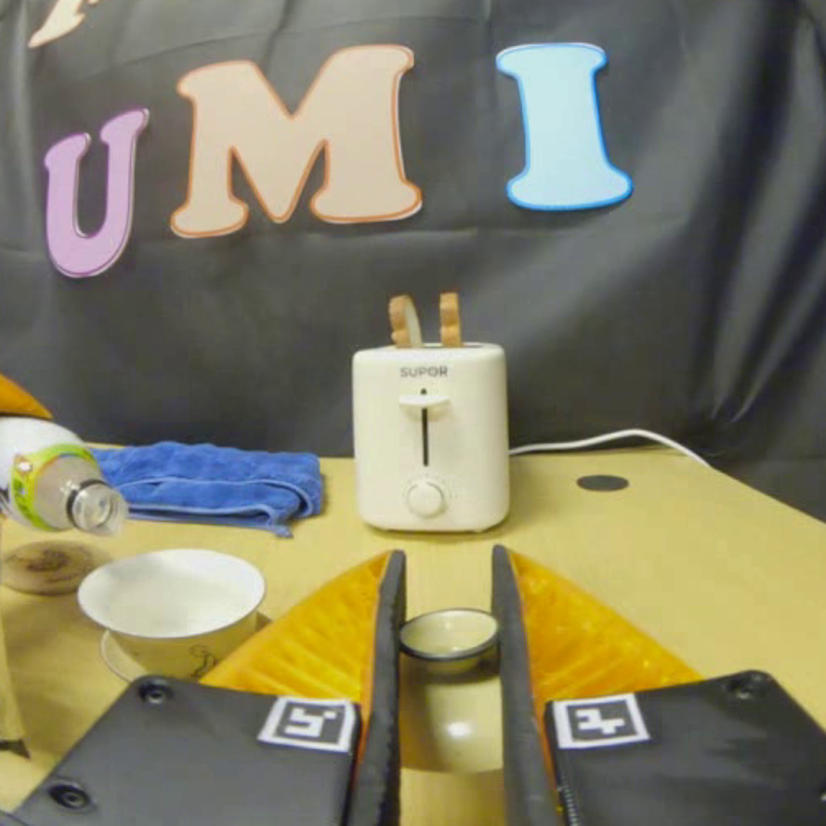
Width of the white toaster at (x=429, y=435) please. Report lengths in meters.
0.130 meters
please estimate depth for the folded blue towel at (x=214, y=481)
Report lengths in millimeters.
475 millimeters
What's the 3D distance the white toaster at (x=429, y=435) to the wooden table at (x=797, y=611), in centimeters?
32.0 centimeters
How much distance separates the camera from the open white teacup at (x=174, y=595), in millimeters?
201 millimeters
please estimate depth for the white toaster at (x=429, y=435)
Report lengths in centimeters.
42.6 centimeters
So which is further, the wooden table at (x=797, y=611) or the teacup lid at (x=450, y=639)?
the wooden table
